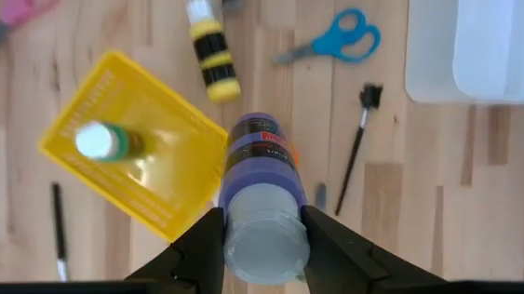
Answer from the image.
(1) In the camera view, does sliding the purple paint bottle @ <261, 196> away from the white cap @ <96, 140> mean moving it left or right?
Solution: right
(2) Looking at this photo, which side of the purple paint bottle @ <261, 196> holds the white cap @ <96, 140>, right or left?
Solution: left
(3) If the camera focused exactly on the white cap @ <96, 140>, would the purple paint bottle @ <261, 196> be blurred because it lies behind the focus or in front of the focus?
Solution: in front of the focus
